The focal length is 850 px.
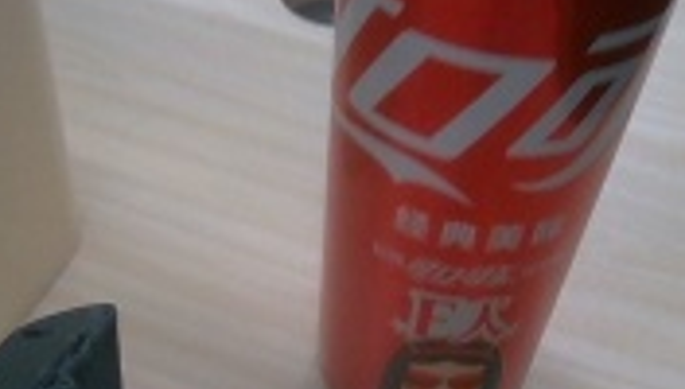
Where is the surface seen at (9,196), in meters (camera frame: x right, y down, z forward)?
(-0.083, 0.001, 0.212)

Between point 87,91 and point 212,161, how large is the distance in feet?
0.20

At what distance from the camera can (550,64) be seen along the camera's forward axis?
0.13 meters

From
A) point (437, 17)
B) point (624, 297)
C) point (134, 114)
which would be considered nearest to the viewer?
point (437, 17)

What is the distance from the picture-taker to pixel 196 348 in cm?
23.2

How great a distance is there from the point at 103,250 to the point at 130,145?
0.158ft

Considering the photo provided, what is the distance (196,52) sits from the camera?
0.33 meters

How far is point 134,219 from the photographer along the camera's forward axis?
10.45 inches

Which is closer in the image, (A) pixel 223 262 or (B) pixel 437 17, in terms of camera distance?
(B) pixel 437 17

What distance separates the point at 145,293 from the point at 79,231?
0.100 ft

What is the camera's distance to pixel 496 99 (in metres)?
0.13

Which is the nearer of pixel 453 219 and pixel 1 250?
pixel 453 219

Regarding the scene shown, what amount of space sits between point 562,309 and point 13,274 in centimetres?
15.6

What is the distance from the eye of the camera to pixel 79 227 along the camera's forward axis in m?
0.26

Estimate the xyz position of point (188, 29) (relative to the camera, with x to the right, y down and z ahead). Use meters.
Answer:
(-0.060, -0.064, 0.339)

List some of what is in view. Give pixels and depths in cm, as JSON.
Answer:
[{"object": "can", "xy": [488, 141], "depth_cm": 13.9}]

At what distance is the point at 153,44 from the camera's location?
0.33 meters

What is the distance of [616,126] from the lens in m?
0.15
